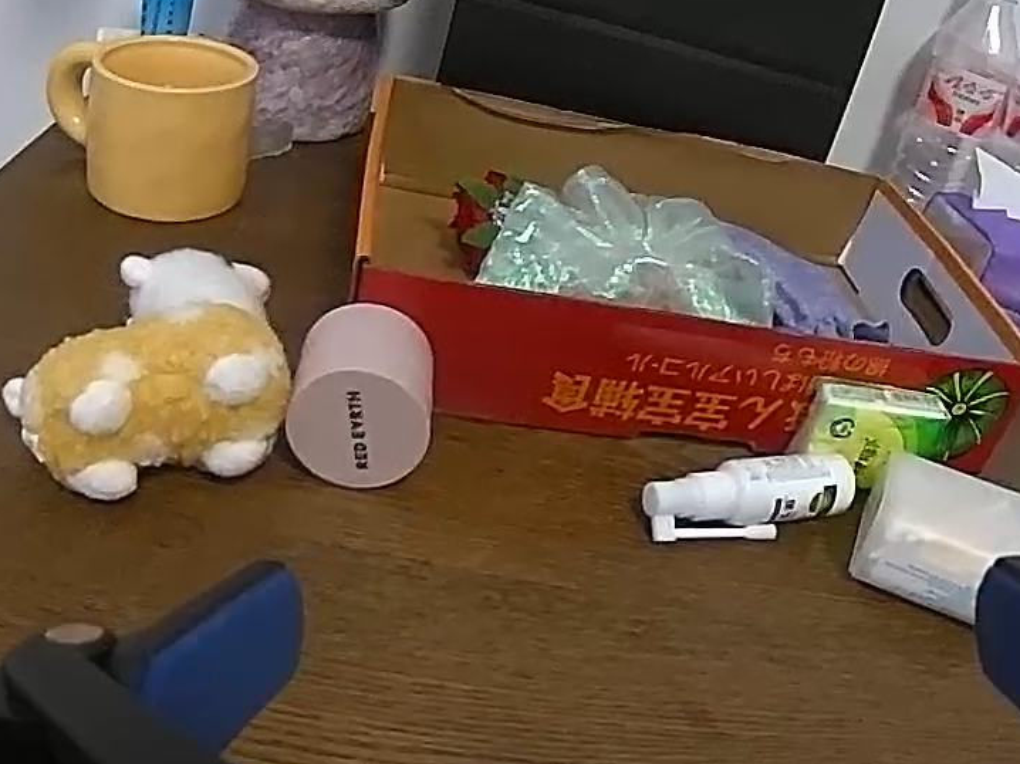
If a laser dot intended for the yellow plush sheep fell on the green packet @ column 853, row 421, would the dot be off to the left or right of where it should be?
Answer:
Right.
If a cloth were dragged sideways across the view toward the right, which would be the final one it met, the yellow plush sheep or the green packet @ column 853, row 421?
Answer:
The green packet.
